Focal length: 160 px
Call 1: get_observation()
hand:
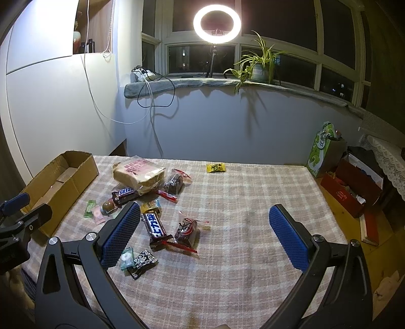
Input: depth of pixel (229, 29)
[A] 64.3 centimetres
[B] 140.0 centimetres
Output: A
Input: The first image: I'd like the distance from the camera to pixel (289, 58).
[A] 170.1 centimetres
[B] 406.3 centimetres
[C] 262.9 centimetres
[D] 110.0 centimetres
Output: D
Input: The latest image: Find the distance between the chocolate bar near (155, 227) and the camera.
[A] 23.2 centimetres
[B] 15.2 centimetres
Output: A
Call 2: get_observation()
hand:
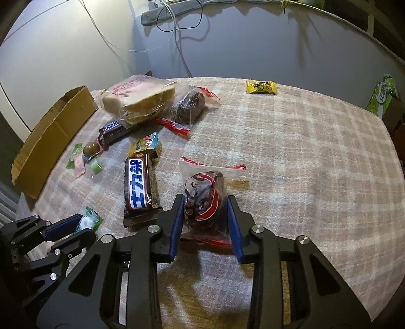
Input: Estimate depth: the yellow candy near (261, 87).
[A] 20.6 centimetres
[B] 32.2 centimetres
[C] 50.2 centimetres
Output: A
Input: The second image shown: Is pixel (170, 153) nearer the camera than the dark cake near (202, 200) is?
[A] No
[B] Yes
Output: A
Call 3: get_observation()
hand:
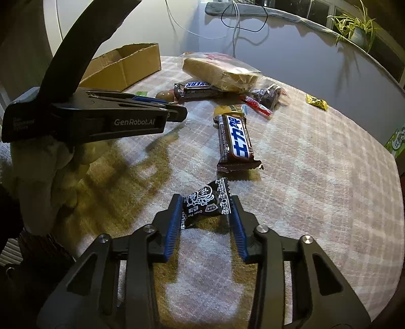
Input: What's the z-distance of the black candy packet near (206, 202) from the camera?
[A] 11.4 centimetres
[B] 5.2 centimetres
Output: A
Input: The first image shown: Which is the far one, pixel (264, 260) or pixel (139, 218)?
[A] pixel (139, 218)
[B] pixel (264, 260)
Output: B
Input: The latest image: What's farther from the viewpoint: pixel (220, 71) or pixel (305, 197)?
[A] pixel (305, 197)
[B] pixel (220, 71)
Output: B
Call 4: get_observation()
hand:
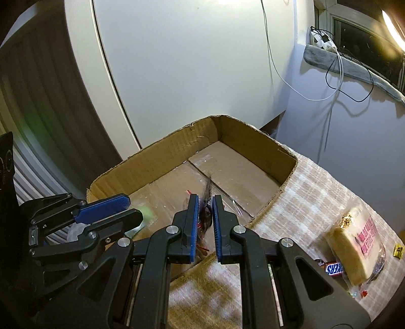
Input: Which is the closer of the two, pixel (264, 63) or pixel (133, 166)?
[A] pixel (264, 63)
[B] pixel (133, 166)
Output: B
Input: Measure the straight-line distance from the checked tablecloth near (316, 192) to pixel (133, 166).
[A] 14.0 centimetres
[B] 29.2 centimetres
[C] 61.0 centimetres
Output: B
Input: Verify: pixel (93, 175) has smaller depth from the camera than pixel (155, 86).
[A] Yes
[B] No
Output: B
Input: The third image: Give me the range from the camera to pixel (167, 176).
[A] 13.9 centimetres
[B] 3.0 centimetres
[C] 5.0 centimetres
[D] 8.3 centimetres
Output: A
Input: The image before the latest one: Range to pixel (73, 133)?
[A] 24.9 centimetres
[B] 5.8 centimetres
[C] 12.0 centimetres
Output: B
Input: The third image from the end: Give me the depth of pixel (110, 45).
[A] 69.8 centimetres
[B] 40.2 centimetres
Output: B
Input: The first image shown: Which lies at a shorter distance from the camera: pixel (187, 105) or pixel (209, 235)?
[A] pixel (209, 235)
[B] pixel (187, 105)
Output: A
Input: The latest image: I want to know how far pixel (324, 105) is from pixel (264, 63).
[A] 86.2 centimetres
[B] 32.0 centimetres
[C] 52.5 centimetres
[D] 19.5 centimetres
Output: B
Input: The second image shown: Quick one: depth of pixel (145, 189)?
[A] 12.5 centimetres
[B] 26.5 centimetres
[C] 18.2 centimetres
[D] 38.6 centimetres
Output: A
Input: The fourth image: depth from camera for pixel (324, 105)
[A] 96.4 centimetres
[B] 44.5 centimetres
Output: B
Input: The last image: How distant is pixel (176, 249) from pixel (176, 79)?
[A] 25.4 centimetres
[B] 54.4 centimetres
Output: A
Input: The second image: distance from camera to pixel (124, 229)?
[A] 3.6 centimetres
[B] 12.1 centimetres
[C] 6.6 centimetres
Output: B
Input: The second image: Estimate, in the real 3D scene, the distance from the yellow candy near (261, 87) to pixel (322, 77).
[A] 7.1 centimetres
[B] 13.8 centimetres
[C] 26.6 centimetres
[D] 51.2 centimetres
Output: D
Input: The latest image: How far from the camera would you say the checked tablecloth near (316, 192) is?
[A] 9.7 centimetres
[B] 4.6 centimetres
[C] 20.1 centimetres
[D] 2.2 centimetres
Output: C
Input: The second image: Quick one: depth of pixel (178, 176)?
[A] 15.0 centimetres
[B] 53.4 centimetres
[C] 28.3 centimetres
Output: A
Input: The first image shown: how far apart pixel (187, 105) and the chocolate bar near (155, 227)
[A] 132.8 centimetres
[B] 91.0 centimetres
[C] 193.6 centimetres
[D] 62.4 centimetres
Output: D
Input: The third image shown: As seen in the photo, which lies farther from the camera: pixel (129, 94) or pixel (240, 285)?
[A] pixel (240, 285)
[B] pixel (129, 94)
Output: B
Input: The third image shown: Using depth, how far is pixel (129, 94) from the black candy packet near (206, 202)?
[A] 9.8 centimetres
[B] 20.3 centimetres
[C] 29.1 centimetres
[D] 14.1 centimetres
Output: D
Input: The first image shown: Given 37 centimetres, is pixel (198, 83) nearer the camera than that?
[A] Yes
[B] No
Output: B
